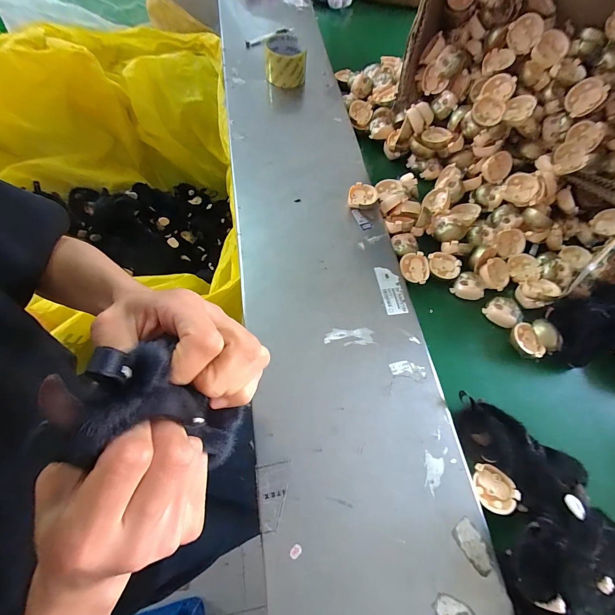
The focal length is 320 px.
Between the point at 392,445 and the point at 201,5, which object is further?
the point at 201,5

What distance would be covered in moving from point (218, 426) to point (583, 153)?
2.112ft

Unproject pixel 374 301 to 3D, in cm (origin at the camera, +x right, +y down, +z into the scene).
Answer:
(9.7, -0.8, 45.5)

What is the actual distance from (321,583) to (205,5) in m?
1.514

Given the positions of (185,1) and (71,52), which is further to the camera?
(185,1)

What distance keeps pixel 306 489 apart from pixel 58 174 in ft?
2.788

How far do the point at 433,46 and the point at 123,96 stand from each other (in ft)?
2.323

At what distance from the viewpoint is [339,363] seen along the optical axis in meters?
0.410

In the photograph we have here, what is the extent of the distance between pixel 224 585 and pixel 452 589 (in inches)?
31.11

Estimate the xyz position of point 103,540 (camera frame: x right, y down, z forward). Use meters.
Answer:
(-0.094, 0.108, 0.146)

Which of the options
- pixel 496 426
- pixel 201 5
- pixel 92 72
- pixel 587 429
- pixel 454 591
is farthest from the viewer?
pixel 201 5

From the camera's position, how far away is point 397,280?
0.472 meters

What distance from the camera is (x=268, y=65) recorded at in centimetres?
64.9

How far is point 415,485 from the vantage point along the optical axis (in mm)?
353

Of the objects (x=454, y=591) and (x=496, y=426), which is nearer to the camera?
(x=454, y=591)

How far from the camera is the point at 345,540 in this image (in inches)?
12.87

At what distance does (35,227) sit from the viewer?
0.323 metres

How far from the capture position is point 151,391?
0.152m

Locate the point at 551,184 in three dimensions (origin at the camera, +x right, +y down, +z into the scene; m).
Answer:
(0.390, -0.196, 0.504)

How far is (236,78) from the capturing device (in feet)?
2.173

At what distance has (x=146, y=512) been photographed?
0.153 metres

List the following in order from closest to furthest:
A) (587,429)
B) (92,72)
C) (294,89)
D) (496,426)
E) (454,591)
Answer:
(454,591) < (496,426) < (587,429) < (294,89) < (92,72)

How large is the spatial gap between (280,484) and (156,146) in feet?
2.906
